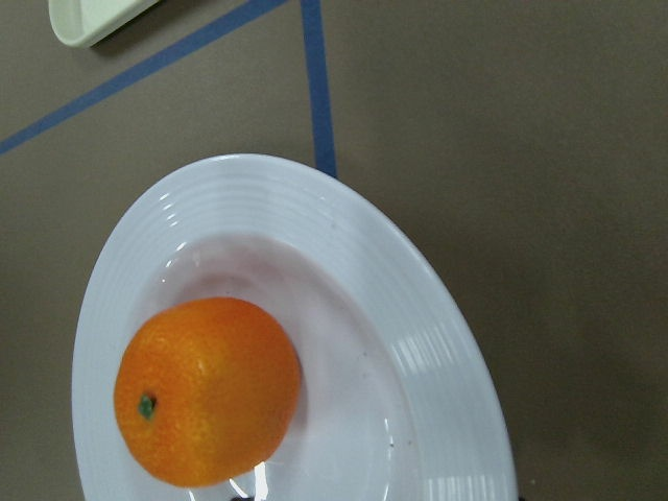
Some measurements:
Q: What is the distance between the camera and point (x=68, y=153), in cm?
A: 32.2 cm
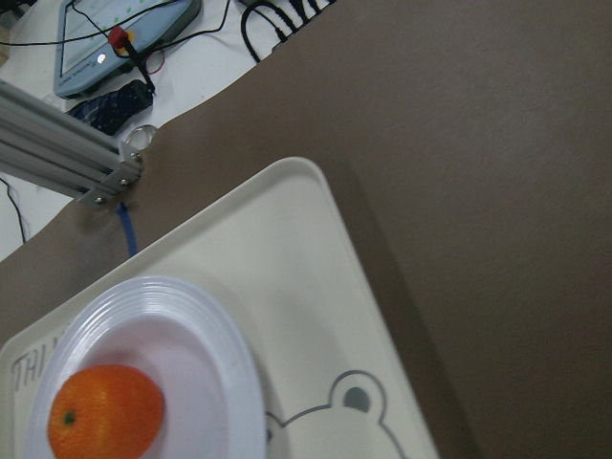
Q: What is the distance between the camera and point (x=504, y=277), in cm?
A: 23.8 cm
